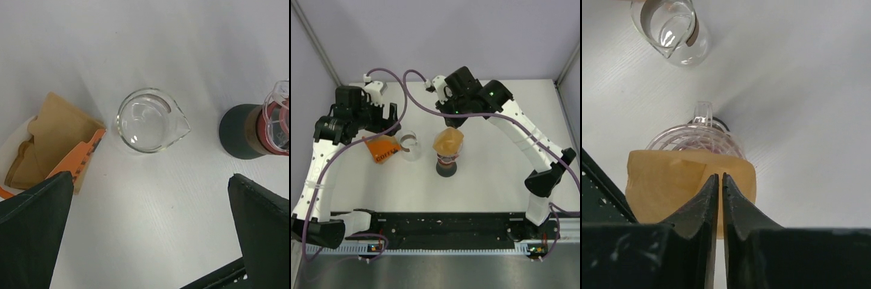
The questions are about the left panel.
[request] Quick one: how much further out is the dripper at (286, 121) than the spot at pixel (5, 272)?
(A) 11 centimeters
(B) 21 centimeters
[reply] B
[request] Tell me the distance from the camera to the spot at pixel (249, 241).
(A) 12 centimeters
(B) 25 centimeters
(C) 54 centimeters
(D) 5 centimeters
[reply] A
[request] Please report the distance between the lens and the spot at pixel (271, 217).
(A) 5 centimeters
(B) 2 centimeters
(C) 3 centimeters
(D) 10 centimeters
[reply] D
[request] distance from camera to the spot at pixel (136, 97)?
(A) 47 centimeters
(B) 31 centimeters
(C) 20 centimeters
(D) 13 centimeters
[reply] B
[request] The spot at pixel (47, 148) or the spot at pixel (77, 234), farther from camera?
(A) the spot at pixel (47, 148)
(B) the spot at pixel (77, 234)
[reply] B
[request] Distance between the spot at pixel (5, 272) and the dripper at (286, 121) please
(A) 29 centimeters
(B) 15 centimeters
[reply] A
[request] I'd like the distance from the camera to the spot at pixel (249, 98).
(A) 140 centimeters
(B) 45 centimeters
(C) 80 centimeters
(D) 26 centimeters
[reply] B
